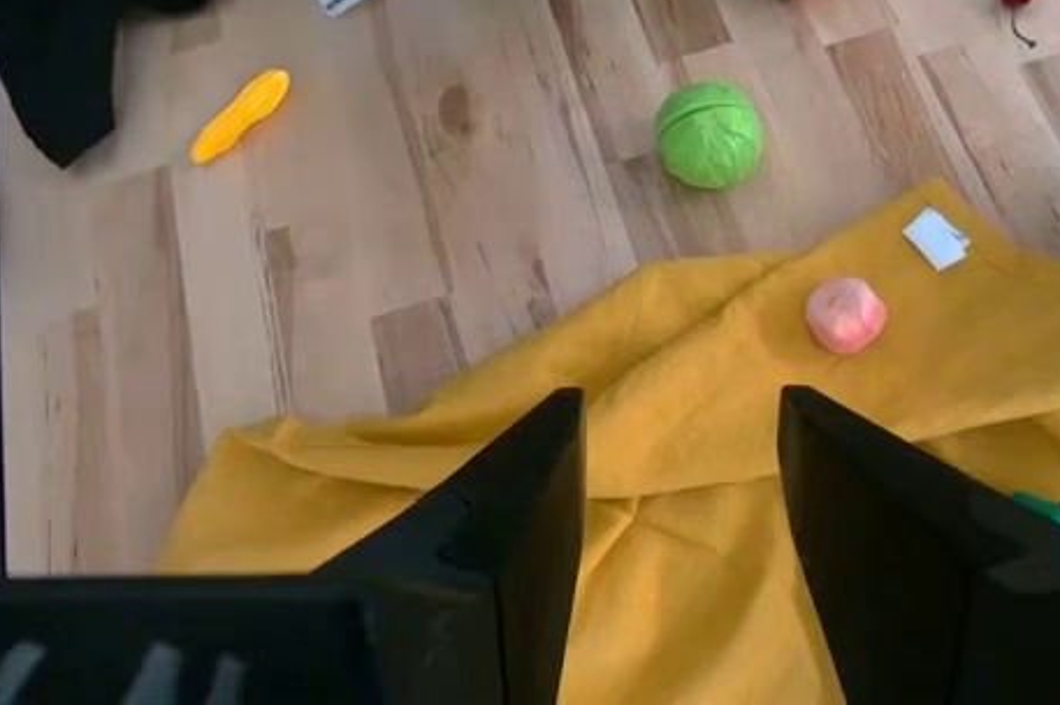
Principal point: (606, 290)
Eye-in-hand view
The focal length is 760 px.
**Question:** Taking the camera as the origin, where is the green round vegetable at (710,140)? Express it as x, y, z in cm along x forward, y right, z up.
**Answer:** [34.5, 4.1, 6.8]

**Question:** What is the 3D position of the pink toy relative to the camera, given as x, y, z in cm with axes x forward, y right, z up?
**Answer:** [31.5, 9.4, -0.7]

